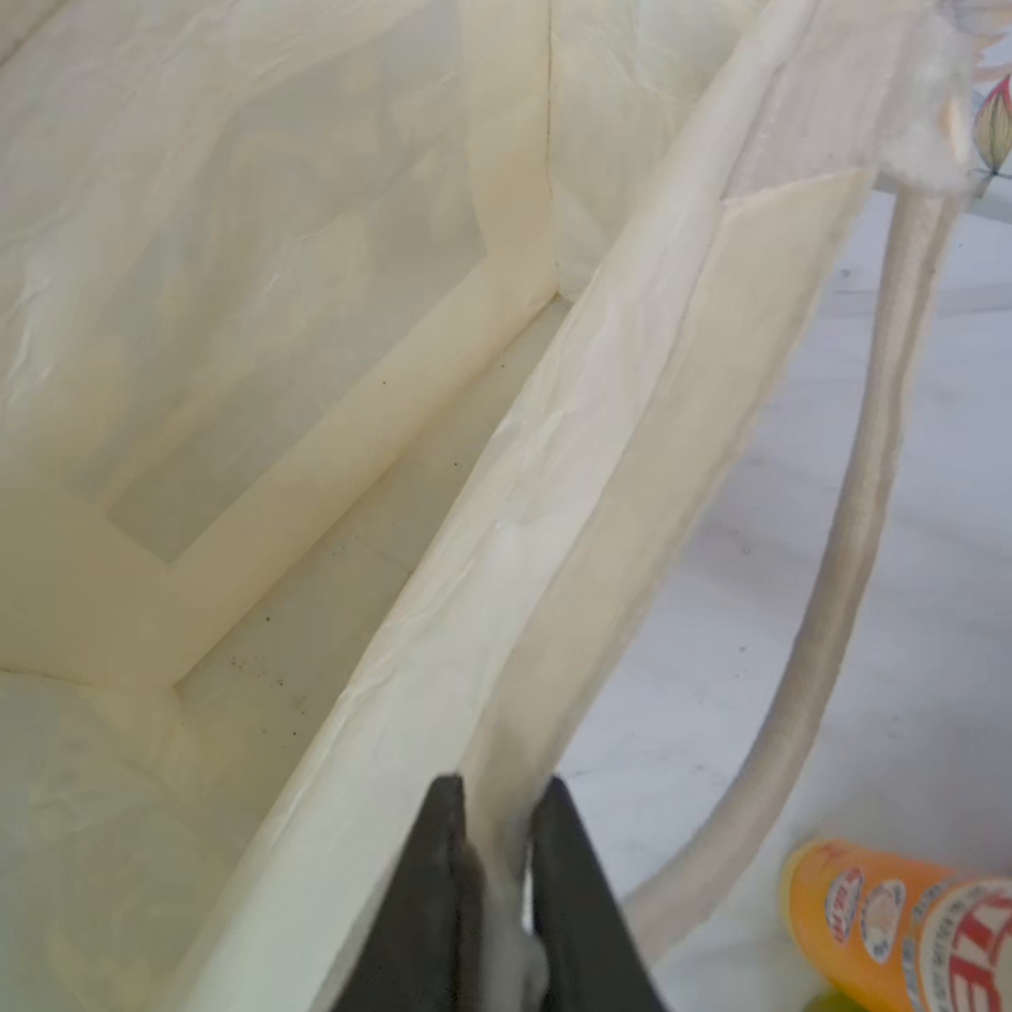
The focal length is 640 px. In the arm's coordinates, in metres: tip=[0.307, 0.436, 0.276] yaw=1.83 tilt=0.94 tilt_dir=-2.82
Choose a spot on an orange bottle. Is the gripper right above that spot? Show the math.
Orange bottle: at (981, 964)
Spot straight below the gripper: (497, 819)
Error right in the picture: about 0.113 m
Error up in the picture: about -0.030 m
Picture right, in the arm's axes = (cos(yaw), sin(yaw)) = (cos(1.83), sin(1.83)) = (-0.256, 0.967)
Picture up, in the arm's axes = (-sin(yaw), cos(yaw)) = (-0.967, -0.256)
Move = error right * picture right + error up * picture up = 0.113 * (-0.256, 0.967) + (-0.030) * (-0.967, -0.256) = (0.000, 0.117) m
Target = tip + move = (0.307, 0.436) + (0.000, 0.117) = (0.307, 0.553) m
Distance to move = sqrt(0.000^2 + 0.117^2) = 0.117 m
Lined up (within 0.02 m)? 0.117 >= 0.02, so no
